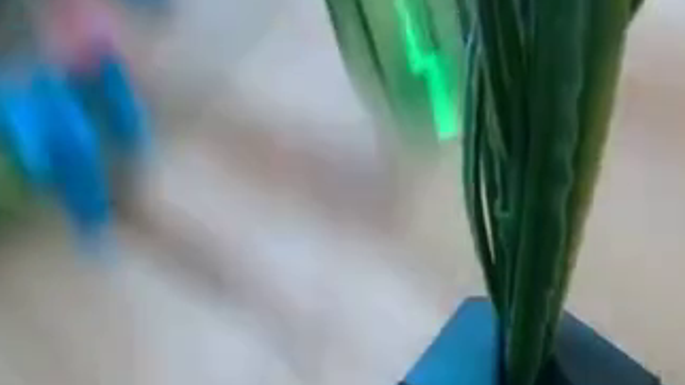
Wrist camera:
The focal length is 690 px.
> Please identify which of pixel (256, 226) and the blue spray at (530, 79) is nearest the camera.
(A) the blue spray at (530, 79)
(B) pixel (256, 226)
(A)
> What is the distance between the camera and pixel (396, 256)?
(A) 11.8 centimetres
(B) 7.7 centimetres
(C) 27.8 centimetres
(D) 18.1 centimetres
(C)
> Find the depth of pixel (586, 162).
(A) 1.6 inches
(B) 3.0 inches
(B)
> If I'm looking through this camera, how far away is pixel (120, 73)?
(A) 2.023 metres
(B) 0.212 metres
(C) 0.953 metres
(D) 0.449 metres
(D)
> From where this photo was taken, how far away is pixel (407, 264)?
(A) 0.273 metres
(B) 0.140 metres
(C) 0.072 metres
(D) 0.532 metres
(A)
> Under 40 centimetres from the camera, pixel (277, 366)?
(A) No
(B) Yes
(B)
